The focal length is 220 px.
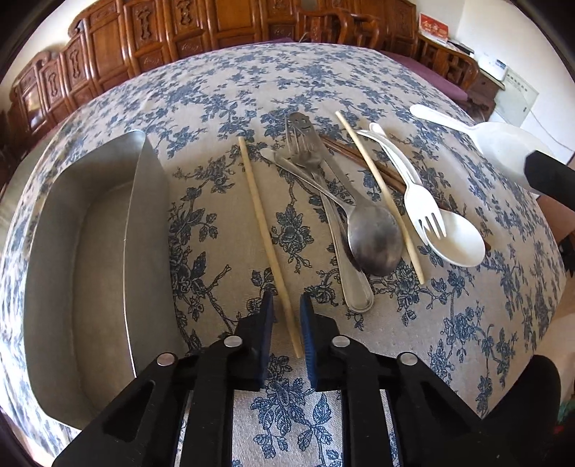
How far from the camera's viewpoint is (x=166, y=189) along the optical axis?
0.163 metres

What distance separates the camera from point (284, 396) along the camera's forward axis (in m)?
0.104

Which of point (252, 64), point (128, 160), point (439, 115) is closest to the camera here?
point (128, 160)

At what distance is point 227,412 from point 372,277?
0.120 metres

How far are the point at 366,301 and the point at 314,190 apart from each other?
9.2cm

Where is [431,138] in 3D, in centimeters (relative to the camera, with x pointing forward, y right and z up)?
(21.8, 18.7, 13.8)

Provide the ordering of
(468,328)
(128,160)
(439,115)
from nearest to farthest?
(468,328)
(128,160)
(439,115)

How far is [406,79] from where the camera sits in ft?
1.085

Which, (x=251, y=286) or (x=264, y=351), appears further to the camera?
(x=251, y=286)

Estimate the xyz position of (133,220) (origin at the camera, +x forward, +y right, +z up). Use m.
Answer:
(0.097, -0.082, 0.013)

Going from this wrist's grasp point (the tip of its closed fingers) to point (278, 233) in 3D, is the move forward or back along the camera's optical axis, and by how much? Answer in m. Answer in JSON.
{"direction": "forward", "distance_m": 0.020}

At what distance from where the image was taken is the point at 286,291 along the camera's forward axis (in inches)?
5.22

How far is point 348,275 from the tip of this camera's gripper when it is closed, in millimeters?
43

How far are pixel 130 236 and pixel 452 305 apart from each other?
0.694 feet

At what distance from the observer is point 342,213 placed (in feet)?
0.522

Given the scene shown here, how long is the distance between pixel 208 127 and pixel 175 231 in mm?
134

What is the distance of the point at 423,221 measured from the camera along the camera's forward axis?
0.465 ft

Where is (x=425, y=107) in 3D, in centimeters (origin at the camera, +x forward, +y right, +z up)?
(25.2, 22.3, 22.1)

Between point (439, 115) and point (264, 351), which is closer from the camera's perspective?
point (264, 351)

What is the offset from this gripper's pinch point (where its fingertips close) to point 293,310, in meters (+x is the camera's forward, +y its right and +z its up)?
(-0.003, 0.004, -0.004)

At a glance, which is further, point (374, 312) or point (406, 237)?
point (406, 237)

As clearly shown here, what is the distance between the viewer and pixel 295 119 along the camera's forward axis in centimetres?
18.2

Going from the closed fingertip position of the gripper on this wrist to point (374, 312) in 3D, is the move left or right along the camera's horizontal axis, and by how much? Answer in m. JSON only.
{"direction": "right", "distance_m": 0.055}

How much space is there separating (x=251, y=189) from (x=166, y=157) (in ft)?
0.355

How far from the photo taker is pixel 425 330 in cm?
12.0

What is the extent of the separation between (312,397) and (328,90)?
347 millimetres

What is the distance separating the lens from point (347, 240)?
14.9cm
